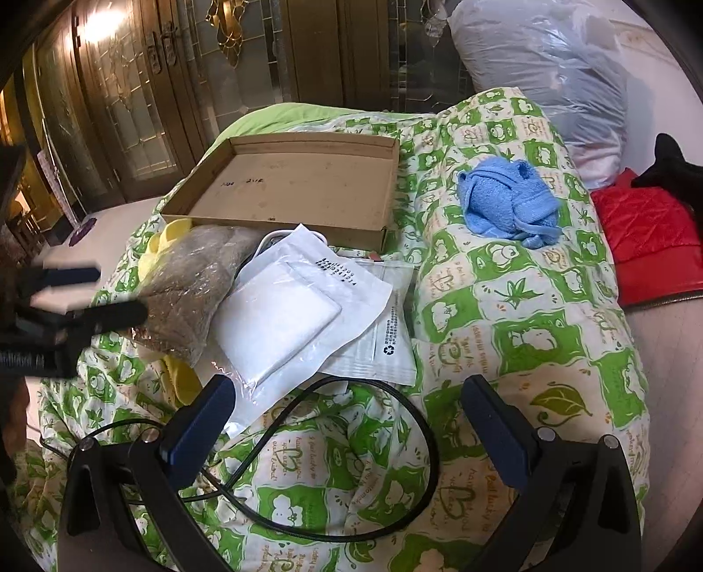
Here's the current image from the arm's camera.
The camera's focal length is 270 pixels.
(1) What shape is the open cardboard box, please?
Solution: The cardboard box is rectangular and shallow.
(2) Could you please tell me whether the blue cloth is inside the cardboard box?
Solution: No, the blue cloth is lying on the patterned bedding to the right of the box.
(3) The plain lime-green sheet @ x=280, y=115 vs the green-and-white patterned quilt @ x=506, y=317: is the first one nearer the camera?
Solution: no
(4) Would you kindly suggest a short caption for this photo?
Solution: Assorted items on a patterned quilt
